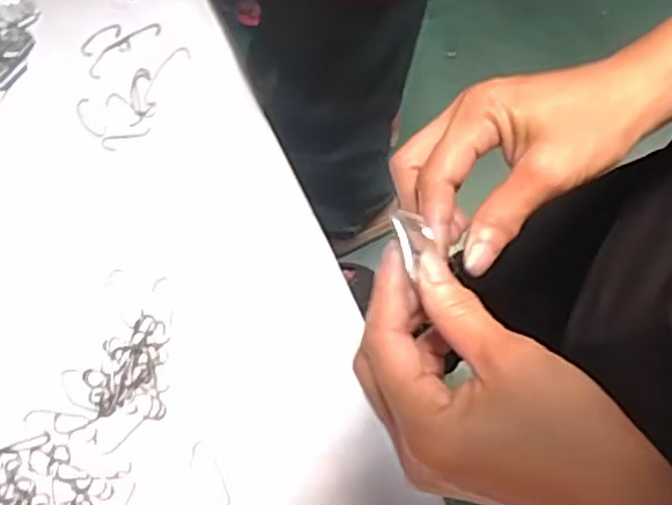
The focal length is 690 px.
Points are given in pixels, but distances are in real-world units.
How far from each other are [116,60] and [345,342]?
0.257 meters

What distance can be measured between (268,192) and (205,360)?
0.374 feet

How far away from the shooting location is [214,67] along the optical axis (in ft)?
1.583

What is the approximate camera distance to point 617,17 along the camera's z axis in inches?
51.88

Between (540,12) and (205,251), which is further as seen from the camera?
(540,12)

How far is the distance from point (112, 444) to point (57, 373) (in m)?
0.056

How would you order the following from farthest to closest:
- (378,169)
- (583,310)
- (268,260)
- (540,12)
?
1. (540,12)
2. (378,169)
3. (268,260)
4. (583,310)

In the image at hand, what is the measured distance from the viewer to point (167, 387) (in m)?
0.427

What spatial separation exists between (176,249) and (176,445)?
122 millimetres

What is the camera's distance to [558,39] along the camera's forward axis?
1344 mm

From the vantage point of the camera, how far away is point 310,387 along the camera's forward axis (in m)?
0.429

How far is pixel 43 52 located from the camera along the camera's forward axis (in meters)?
0.489

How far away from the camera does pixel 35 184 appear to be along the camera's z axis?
18.32 inches

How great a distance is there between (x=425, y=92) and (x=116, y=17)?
954mm

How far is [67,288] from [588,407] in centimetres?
32.9

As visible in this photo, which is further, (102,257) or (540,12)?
(540,12)

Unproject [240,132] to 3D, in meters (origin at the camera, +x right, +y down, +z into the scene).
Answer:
(-0.065, -0.081, 0.464)

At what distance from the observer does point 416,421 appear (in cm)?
24.1

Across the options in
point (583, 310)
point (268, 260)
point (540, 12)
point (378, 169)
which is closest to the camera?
point (583, 310)

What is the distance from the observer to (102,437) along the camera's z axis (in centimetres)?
42.1

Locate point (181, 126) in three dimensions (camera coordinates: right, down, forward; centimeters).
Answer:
(-10.6, -8.6, 47.1)

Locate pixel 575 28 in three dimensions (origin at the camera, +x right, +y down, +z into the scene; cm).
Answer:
(45.9, -43.1, 133.2)

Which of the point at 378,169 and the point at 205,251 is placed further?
the point at 378,169
